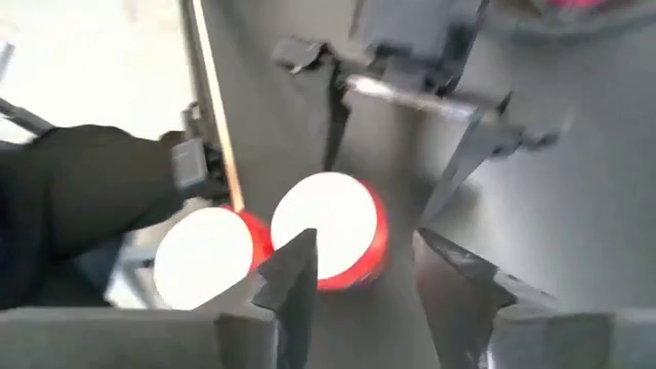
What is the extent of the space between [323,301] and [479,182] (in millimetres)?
171

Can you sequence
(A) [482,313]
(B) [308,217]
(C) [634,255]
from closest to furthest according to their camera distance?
(A) [482,313] → (B) [308,217] → (C) [634,255]

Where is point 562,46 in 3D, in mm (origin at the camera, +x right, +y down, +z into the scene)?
(223, -135, 318)

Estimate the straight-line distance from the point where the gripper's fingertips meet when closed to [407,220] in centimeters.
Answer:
19.2

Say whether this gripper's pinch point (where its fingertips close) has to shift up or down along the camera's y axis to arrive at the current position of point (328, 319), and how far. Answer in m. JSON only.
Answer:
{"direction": "down", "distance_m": 0.093}

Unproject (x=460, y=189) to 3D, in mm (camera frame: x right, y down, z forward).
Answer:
(114, 3, 293)

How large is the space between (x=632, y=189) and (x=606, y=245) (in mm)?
54

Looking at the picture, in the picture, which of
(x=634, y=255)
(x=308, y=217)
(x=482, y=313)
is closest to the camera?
(x=482, y=313)

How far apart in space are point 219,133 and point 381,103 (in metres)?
0.17

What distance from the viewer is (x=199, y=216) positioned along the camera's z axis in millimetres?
190

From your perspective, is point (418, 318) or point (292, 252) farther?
point (418, 318)

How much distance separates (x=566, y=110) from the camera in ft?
0.98

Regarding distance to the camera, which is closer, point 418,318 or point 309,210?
point 309,210

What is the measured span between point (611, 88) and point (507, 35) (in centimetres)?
10.5

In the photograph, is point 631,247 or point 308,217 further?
point 631,247

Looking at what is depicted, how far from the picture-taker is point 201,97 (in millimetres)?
376

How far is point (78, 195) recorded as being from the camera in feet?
1.07

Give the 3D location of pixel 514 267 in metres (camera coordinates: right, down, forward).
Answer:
(0.147, 0.065, 0.266)

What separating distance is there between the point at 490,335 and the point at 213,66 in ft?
1.32

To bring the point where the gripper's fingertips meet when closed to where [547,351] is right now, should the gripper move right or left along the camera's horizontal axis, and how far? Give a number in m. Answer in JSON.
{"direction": "right", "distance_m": 0.021}

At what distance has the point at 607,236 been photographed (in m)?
0.26

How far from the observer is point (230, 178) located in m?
0.33

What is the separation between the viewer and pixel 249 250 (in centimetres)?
17.7

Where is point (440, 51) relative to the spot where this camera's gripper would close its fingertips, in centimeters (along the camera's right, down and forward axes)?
(3.8, -7.8, 3.8)

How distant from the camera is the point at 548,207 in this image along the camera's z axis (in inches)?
10.84

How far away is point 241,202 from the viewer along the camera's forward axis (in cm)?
32.3

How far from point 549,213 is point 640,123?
115 mm
